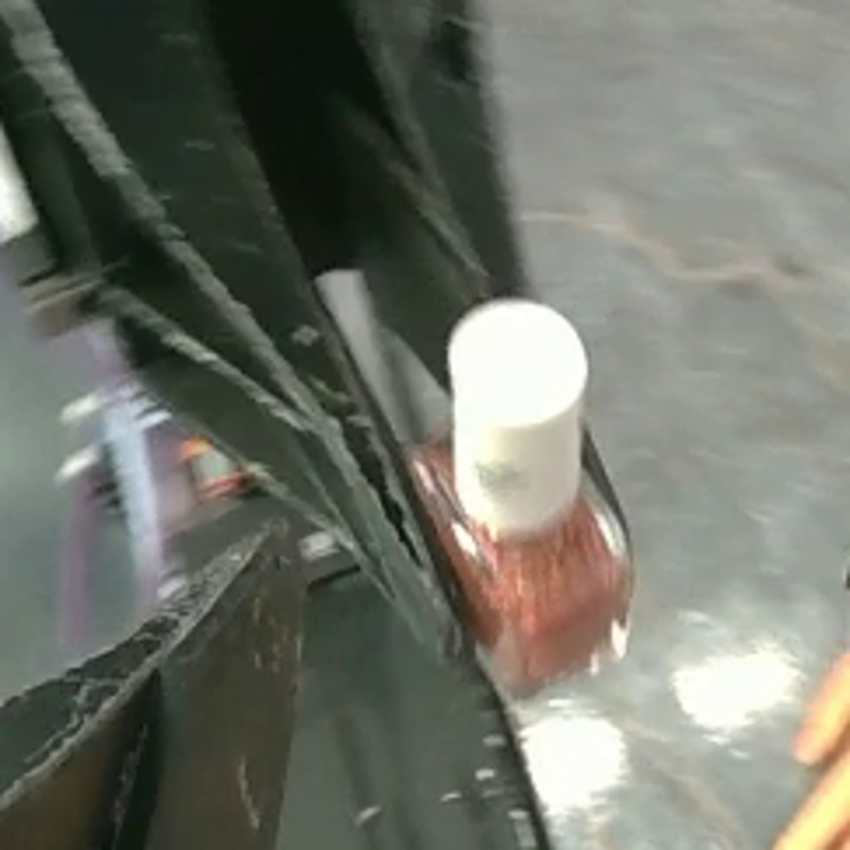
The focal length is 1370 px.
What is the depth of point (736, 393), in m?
0.61
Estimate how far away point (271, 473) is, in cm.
22.0
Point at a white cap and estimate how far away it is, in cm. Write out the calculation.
Position in the image: (515, 355)
Endpoints: (452, 416), (578, 416)
Size in pixels = 578 - 452 = 126 px
Actual size ~ 1.5 cm
Distance = focal length * actual size / size in pixels = 1370 * 1.5 / 126 = 16.3 cm
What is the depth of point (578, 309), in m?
0.64
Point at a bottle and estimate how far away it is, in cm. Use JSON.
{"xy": [529, 533], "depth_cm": 17.9}
